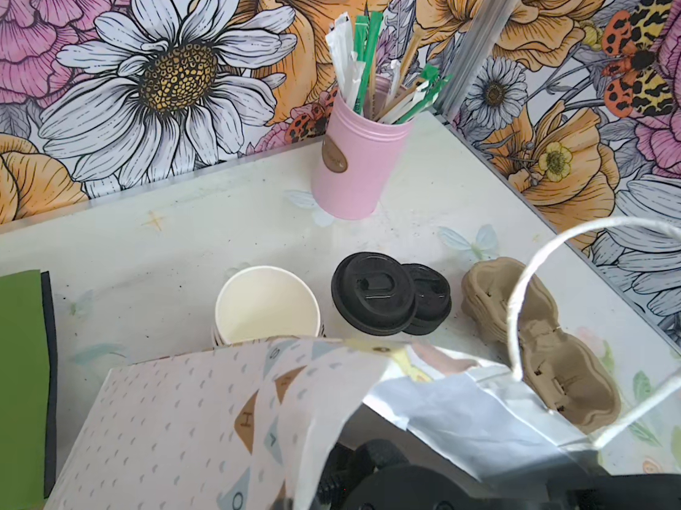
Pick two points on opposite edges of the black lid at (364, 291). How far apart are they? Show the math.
True size ≈ 8.5 cm
Endpoints: (331, 285), (416, 302)
Apparent size = √((416 − 331)² + (302 − 285)²) = 87 px
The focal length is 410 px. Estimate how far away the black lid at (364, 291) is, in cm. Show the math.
Distance from the camera = focal length × true size ÷ apparent size = 410 × 8.5 ÷ 87 = 40.1 cm
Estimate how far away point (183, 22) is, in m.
0.47
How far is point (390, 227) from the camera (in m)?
0.63
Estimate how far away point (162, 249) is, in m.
0.53
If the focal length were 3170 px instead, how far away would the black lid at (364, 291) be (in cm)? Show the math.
Distance from the camera = focal length × true size ÷ apparent size = 3170 × 8.5 ÷ 87 = 309.7 cm
